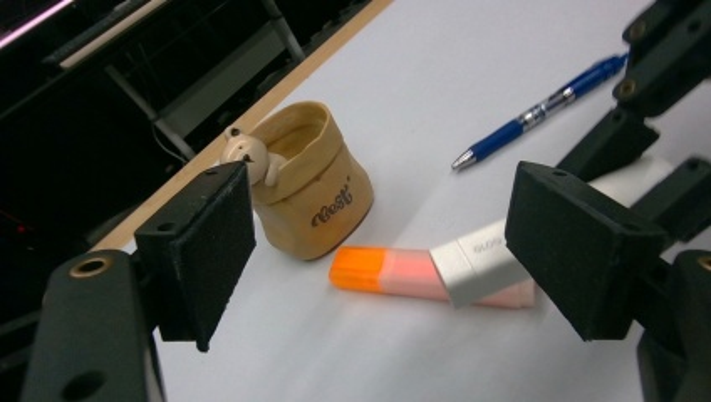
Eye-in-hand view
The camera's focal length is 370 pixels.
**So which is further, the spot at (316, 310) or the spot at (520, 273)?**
the spot at (316, 310)

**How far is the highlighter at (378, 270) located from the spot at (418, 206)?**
6.2 centimetres

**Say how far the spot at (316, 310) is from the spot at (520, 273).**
13.7 centimetres

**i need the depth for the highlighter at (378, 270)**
21.2 centimetres

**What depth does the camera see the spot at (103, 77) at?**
144.6 centimetres

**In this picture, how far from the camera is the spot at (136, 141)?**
162.1 centimetres

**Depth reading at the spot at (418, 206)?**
25.2 centimetres

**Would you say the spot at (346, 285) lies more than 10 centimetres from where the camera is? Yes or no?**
yes

